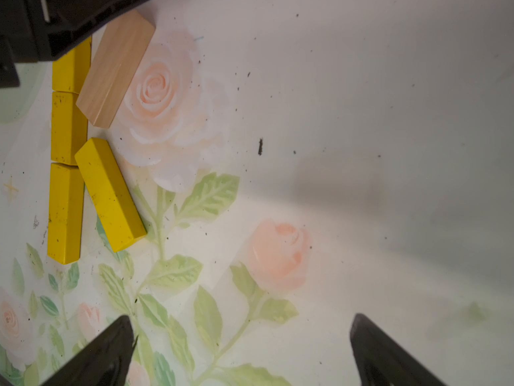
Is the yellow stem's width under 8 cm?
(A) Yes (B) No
A
